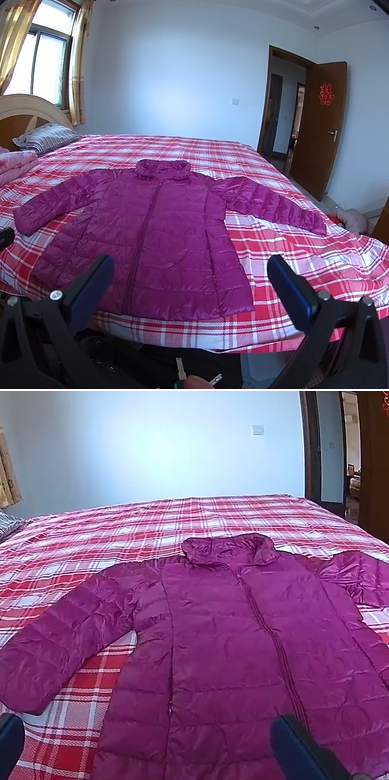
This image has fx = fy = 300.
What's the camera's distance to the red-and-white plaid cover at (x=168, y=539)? 901 mm
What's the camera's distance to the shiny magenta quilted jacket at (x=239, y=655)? 384 mm
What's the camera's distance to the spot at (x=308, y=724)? 288 mm
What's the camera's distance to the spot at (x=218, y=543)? 735 mm
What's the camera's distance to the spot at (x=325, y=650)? 393 mm
